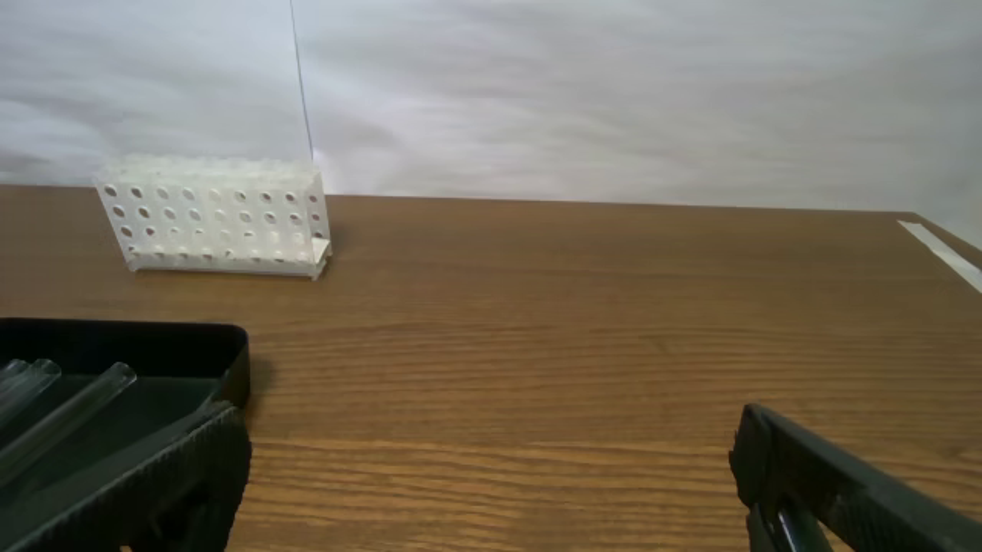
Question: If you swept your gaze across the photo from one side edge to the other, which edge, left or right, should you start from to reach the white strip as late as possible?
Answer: left

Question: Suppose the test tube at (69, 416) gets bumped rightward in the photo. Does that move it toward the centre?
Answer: yes

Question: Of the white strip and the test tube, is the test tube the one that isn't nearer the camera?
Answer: no

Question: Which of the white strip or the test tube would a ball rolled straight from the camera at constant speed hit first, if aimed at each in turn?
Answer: the test tube

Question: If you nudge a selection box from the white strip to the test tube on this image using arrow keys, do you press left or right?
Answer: left

